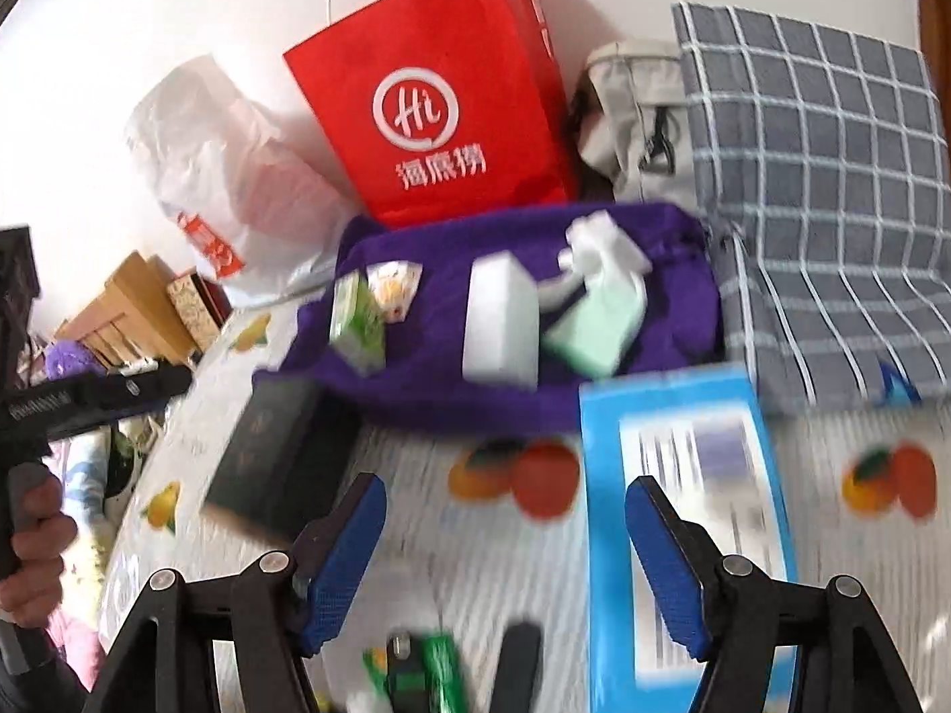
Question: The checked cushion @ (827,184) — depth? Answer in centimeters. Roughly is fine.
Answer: Somewhere near 22 cm.

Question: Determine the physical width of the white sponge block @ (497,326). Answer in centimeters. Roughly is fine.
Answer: Probably around 5 cm.

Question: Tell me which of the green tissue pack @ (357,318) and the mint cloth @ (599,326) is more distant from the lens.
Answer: The more distant is the green tissue pack.

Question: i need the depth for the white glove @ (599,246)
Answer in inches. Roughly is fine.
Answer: Roughly 10 in from the viewpoint.

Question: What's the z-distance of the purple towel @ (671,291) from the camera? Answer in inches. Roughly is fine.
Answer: I'd estimate 10 in.

